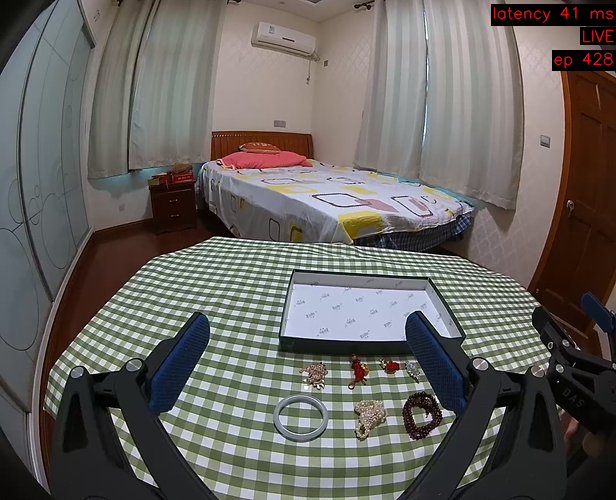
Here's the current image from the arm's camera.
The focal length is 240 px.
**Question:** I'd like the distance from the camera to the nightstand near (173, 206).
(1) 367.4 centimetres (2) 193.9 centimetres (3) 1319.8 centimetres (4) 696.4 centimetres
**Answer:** (2) 193.9 centimetres

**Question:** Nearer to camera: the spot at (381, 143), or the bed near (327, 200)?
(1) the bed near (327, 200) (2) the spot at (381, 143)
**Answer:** (1) the bed near (327, 200)

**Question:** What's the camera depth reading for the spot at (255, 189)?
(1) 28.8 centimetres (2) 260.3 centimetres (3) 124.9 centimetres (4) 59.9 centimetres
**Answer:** (3) 124.9 centimetres

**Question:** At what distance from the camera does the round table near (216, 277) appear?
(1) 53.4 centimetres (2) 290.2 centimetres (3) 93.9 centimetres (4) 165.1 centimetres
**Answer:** (1) 53.4 centimetres

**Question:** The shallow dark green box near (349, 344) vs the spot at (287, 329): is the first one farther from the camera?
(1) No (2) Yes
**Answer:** (1) No

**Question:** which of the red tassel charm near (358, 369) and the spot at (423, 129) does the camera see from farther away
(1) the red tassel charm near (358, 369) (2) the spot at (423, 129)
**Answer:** (2) the spot at (423, 129)

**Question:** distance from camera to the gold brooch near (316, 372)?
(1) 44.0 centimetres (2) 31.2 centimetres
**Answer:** (2) 31.2 centimetres

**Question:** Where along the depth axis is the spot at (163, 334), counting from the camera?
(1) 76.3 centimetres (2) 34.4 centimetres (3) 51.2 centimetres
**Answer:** (2) 34.4 centimetres

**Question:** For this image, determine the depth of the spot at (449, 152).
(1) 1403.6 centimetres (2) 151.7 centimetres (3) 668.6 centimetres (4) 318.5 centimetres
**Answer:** (2) 151.7 centimetres

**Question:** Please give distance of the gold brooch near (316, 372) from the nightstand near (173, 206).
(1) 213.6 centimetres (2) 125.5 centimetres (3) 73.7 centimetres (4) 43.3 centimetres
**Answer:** (1) 213.6 centimetres

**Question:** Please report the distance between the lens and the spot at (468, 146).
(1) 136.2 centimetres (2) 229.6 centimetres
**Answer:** (1) 136.2 centimetres

